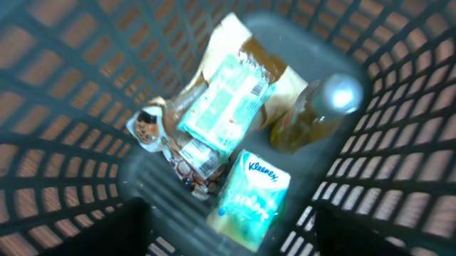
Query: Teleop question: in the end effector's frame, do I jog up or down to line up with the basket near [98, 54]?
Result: It's up.
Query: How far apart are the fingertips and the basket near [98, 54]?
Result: My estimate: 0.168 meters.
